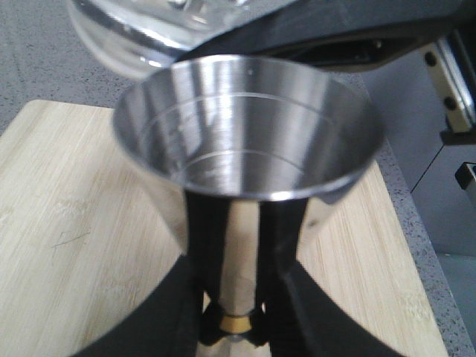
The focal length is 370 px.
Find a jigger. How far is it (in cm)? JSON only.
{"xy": [245, 148], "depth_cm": 10.5}
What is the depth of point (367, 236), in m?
0.236
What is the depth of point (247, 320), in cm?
8.7
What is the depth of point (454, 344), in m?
0.211
